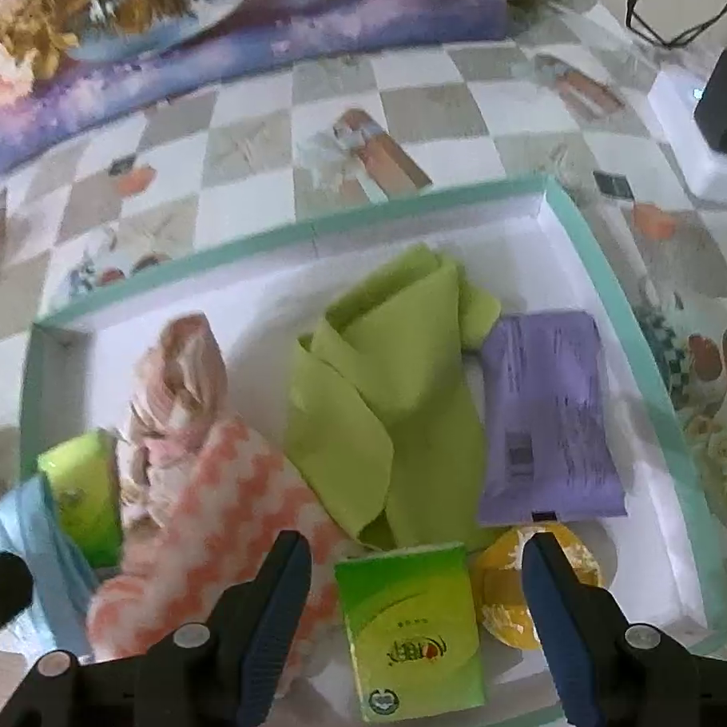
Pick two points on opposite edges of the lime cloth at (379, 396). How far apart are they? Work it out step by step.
Physical span ≈ 7.8 cm
Endpoints: (289, 395), (471, 398)
Apparent span = sqrt((471 - 289)^2 + (398 - 395)^2) = 182 px
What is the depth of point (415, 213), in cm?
23.0
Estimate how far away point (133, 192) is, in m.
0.277
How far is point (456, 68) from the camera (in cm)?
30.5
